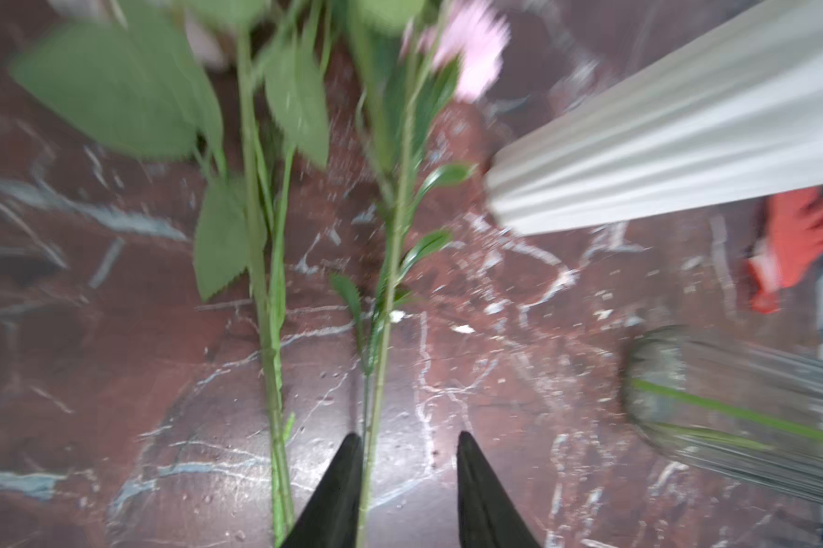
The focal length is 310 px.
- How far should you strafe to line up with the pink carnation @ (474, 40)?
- right by 3.2 cm
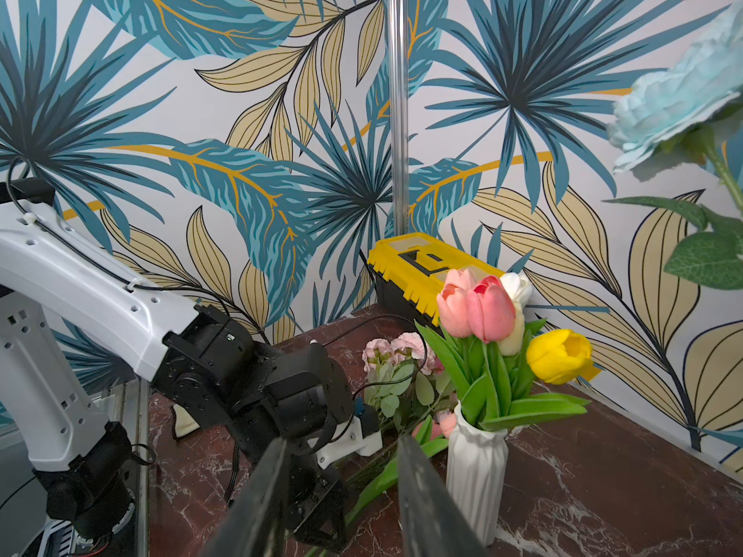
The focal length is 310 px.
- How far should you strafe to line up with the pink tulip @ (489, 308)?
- right by 11.0 cm
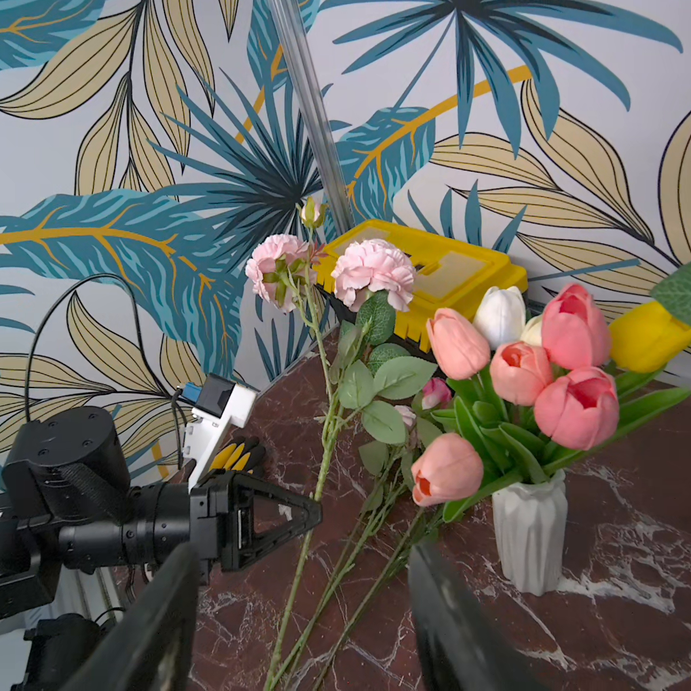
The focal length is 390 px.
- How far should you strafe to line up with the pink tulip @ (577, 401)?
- right by 13.9 cm
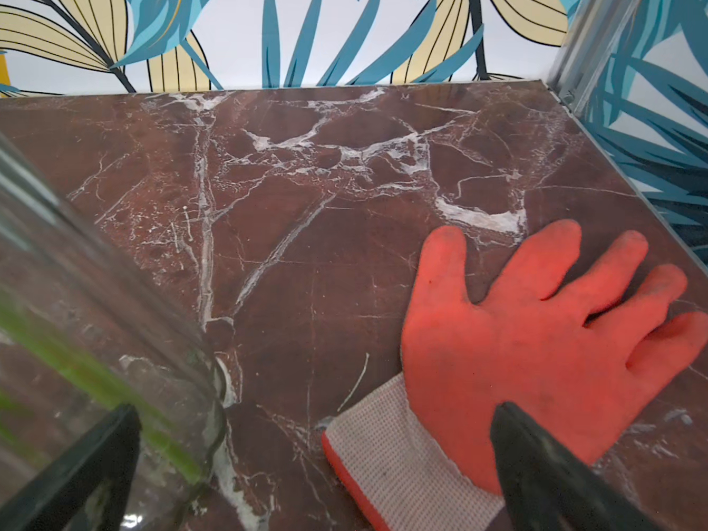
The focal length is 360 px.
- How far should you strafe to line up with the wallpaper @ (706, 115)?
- right by 32.0 cm
